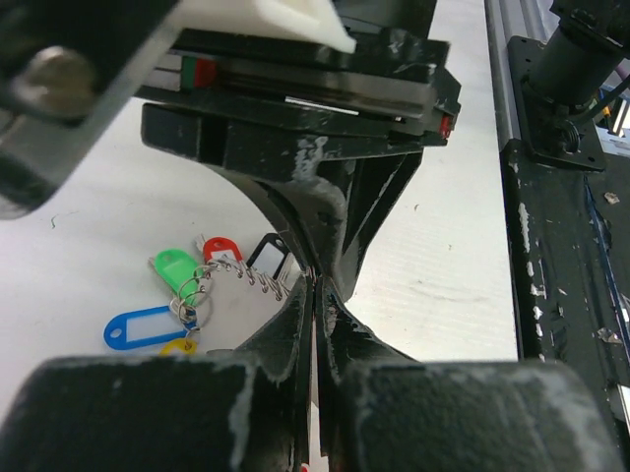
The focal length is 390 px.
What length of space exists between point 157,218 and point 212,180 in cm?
4.8

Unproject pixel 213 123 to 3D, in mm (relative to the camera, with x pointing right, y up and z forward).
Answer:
(-25, 26, 89)

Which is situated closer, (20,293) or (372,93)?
(372,93)

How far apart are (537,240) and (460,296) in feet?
0.28

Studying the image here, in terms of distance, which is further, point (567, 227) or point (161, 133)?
point (567, 227)

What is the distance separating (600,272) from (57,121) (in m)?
0.34

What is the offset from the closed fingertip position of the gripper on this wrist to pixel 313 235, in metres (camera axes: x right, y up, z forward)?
(0.000, 0.019, -0.014)

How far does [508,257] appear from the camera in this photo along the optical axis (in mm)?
278

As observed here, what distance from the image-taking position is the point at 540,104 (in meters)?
0.36

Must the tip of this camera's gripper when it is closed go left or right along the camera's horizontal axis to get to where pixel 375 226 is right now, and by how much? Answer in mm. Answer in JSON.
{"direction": "right", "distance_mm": 27}

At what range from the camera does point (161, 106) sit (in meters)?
0.09

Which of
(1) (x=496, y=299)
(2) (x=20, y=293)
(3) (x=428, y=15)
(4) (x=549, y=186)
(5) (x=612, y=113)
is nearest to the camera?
(3) (x=428, y=15)

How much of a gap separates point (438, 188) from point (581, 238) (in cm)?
11.5

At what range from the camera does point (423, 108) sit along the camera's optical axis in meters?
0.07

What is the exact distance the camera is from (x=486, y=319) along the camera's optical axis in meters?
0.25

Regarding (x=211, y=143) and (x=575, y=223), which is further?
(x=575, y=223)

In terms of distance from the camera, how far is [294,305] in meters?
0.11

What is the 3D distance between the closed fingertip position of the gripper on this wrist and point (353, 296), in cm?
10.0

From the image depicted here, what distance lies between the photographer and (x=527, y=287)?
0.27 metres

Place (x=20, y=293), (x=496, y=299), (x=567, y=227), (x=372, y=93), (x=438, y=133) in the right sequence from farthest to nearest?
(x=567, y=227) → (x=496, y=299) → (x=20, y=293) → (x=438, y=133) → (x=372, y=93)

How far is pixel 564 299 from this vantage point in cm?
26.2

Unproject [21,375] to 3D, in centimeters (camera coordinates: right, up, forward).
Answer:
(-15.4, -7.2, 19.6)

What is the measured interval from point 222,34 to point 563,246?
0.30 m

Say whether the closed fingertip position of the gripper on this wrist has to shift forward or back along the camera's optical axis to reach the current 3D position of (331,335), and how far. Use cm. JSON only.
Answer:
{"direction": "back", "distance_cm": 6.1}

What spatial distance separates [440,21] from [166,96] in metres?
0.47

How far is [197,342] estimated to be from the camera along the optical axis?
0.700ft

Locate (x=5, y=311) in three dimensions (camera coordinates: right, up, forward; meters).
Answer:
(-0.176, -0.042, 0.212)
